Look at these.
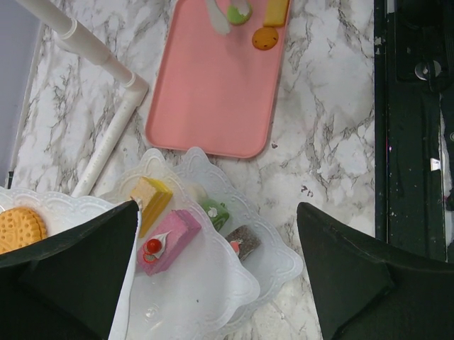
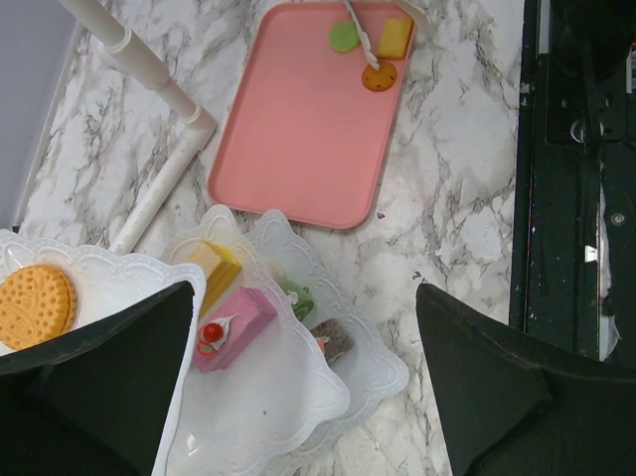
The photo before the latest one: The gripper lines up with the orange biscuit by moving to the left.
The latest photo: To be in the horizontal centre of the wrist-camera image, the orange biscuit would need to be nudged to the right.
